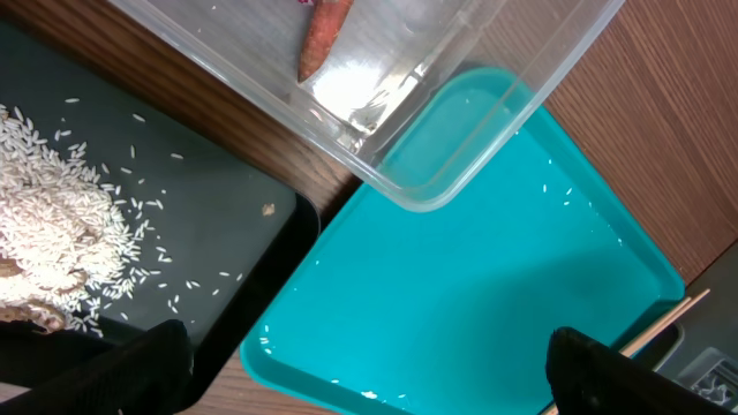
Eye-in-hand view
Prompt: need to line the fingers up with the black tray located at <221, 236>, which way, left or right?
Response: Left

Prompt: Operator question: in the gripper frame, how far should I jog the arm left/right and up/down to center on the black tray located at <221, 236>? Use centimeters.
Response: Left: 10.1 cm / down: 5.7 cm

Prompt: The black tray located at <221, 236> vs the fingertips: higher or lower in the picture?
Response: Higher

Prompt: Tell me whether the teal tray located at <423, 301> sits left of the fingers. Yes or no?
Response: No

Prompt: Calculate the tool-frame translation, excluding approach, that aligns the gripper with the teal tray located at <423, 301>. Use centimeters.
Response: Right: 4.7 cm / down: 14.6 cm

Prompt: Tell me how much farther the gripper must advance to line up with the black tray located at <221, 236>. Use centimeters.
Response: 14.9 cm

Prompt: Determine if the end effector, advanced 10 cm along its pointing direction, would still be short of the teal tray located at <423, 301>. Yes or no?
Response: Yes

